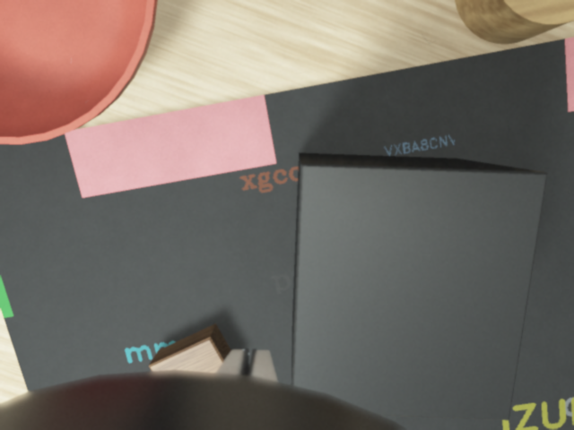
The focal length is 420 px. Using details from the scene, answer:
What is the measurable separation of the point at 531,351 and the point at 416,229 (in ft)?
0.52

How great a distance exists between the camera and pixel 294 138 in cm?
22.5

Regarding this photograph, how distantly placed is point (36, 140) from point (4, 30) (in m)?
0.08

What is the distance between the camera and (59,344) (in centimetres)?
25.2

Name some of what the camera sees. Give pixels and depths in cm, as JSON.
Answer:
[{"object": "box", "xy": [413, 281], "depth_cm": 15.2}, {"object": "block", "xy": [194, 353], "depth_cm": 23.1}]

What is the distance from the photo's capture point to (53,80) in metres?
0.22

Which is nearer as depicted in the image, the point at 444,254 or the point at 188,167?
the point at 444,254

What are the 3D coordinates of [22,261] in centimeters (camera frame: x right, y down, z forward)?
(-15.4, 2.7, 24.2)

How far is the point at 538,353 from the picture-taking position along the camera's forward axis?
0.810ft

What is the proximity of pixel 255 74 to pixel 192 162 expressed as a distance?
0.191ft

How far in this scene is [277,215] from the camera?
0.23 metres

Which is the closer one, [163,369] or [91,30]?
[91,30]

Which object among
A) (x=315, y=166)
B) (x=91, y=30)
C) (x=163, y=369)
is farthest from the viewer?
(x=163, y=369)

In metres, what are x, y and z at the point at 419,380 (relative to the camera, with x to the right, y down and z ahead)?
(0.051, 0.064, 0.160)

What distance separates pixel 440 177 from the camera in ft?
0.47

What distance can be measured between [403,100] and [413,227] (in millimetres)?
99

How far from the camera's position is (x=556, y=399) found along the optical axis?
0.25 m

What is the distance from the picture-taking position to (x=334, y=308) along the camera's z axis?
155 mm
